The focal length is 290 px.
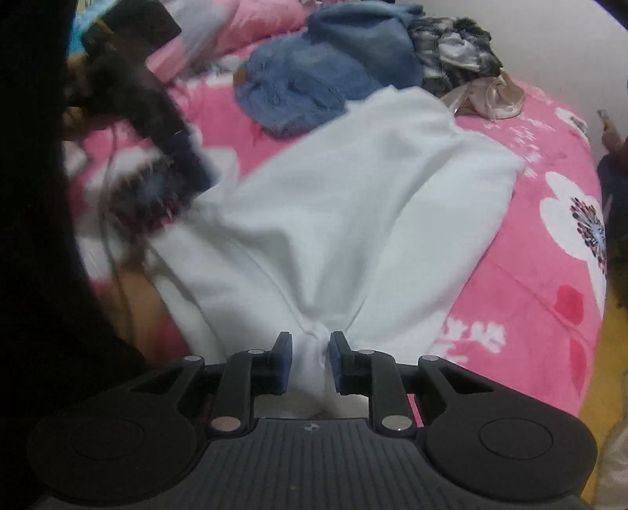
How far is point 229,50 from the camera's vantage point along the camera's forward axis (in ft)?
1.843

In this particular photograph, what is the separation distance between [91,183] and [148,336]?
0.241 m

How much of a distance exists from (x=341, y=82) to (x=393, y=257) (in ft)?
1.047

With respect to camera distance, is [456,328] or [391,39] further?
[391,39]

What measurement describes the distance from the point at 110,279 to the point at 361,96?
1.284 feet

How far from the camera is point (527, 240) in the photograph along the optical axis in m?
0.260

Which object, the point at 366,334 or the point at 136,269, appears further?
the point at 136,269

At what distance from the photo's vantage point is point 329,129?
10.43 inches

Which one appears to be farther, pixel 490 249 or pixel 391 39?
pixel 391 39

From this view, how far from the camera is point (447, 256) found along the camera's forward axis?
216mm

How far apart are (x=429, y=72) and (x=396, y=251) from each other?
343 millimetres

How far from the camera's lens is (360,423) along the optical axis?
0.058 meters

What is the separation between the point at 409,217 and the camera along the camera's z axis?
0.227m

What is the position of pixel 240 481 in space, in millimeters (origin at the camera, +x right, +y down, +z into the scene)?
(-13, 38, 42)

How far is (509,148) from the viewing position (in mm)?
369

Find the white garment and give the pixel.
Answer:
(334, 204)

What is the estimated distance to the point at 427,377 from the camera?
7.6cm

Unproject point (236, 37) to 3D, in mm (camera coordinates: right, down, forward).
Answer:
(-188, -579, 546)
